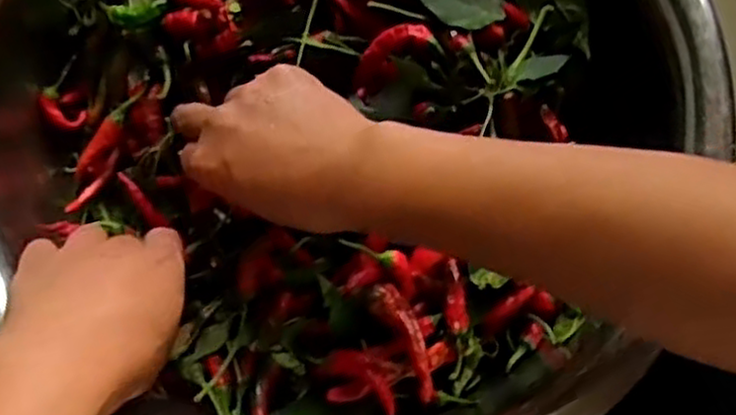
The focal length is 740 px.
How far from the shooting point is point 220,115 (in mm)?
357

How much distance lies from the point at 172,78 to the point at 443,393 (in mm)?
236

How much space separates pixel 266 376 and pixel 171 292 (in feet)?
0.32

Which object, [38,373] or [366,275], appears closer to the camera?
[38,373]

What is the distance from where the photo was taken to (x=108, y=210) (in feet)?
1.49

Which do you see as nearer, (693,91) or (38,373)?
(38,373)

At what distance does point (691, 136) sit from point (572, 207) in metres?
0.14

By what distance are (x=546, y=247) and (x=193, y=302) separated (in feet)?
0.64

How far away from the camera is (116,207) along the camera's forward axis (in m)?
0.45

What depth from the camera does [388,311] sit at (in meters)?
0.40

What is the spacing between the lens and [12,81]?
1.427ft

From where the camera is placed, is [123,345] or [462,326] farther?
[462,326]

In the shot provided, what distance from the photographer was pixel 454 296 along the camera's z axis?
0.40m

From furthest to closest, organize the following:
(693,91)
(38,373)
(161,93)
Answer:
(161,93) > (693,91) > (38,373)

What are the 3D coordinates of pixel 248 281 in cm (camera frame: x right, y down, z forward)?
(-6.6, 4.1, 40.8)

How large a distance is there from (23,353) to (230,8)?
0.749ft

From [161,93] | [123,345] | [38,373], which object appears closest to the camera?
[38,373]

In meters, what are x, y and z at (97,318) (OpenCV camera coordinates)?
(-0.105, 0.043, 0.287)

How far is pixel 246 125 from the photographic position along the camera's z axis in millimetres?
353

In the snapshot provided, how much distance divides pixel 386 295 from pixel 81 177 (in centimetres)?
19.6

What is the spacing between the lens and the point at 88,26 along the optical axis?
43.6 cm

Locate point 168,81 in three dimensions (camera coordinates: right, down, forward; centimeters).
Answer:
(-11.5, -7.2, 42.7)

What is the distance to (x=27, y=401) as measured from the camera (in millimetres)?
250
